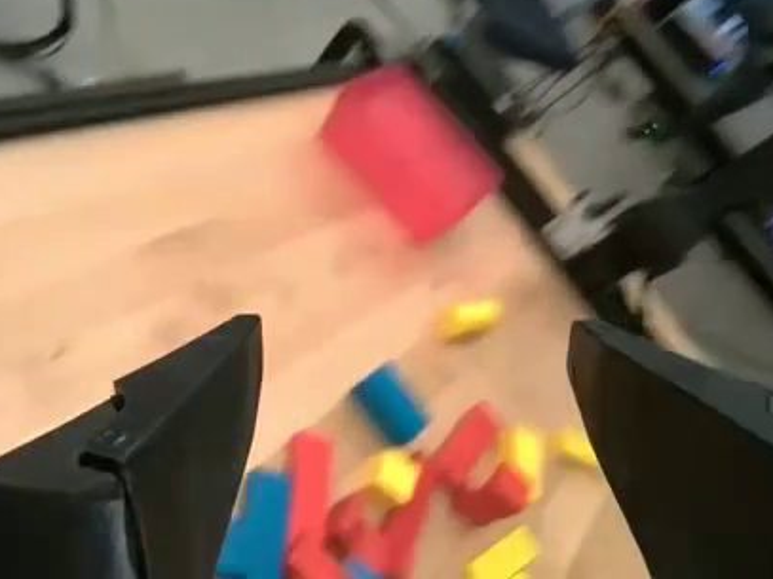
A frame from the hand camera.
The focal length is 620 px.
### Which direction, right or left, is a sideways-moving arm going if it passes over the red block located at (367, 126) before the yellow block located at (519, 549)?
right

### Which way would a fan aimed from the red block located at (367, 126) at the yellow block located at (519, 549) push the air, left or right as seen by the camera?
right

### Is the arm more likely to bump nearby things while moving the blue block located at (380, 392) than while moving the red block located at (367, 126)?
no

